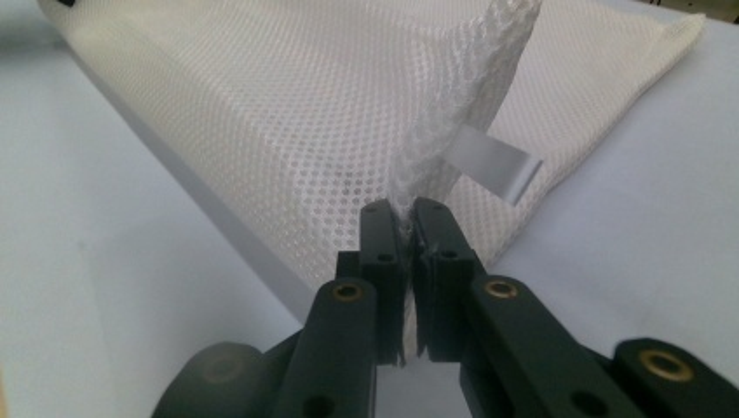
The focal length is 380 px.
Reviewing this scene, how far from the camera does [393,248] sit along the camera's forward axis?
0.08 metres

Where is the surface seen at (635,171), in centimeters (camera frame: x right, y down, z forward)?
(14.2, -2.0, 20.0)

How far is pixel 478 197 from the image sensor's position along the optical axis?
0.576 feet

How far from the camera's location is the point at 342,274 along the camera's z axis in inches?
3.20

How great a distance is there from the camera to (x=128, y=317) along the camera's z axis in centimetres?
14.6

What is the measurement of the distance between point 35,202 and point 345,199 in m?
0.17

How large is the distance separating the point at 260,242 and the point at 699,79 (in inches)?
11.95

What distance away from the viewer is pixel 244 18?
283 millimetres

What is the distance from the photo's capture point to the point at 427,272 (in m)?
0.08

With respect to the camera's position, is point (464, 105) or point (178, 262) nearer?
point (464, 105)

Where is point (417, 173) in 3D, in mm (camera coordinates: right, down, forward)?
(15, -11, 115)

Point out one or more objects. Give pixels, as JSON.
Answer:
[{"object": "mesh", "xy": [448, 134]}, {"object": "small white tag", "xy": [494, 162]}]

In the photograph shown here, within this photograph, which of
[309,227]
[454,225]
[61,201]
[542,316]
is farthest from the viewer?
[61,201]

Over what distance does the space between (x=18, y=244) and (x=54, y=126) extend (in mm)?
100

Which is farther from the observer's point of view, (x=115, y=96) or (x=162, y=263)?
(x=115, y=96)

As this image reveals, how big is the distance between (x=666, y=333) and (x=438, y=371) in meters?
0.09

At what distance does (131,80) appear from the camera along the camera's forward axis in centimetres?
24.0

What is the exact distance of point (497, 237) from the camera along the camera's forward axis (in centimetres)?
16.4
